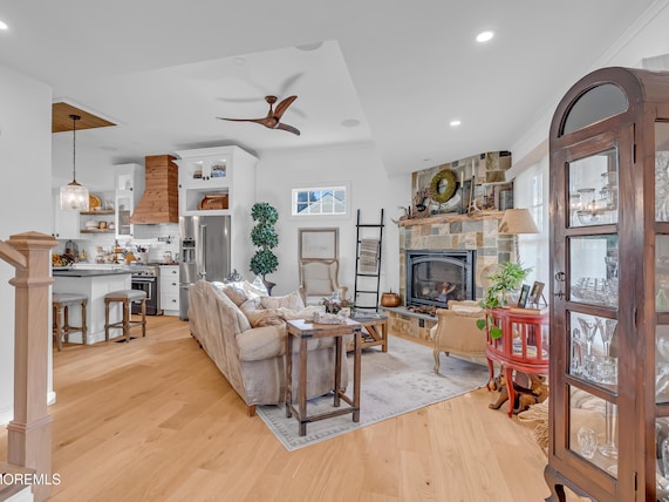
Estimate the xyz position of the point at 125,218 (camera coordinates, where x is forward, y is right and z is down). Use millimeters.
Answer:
(6797, -3996, -617)

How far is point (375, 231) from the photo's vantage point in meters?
6.26

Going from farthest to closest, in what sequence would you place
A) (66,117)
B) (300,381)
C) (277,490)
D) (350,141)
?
(350,141), (66,117), (300,381), (277,490)

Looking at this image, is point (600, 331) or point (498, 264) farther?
point (498, 264)

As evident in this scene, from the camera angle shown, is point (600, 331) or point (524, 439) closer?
point (600, 331)

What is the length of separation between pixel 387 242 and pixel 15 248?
5.20 meters

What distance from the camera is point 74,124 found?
4.58m

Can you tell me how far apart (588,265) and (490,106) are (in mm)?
2280

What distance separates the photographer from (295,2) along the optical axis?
6.21 ft

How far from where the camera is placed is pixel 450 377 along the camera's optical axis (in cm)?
362

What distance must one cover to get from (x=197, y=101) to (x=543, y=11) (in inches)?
139

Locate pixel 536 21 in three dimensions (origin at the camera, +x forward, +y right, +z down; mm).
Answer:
(2112, 1140, -1299)

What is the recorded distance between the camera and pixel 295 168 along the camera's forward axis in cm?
650

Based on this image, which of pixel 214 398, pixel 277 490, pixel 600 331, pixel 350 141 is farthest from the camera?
pixel 350 141

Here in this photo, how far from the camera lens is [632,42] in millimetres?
2177

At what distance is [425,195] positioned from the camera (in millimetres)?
5771

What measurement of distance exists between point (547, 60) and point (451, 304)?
2578 millimetres

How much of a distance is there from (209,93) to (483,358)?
13.2ft

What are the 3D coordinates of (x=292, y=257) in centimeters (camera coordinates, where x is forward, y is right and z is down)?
(652, -77, 12)

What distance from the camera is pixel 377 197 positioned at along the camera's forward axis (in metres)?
6.24

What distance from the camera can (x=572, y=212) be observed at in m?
1.59

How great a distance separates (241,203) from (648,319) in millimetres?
5693

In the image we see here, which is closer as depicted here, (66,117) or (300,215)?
(66,117)
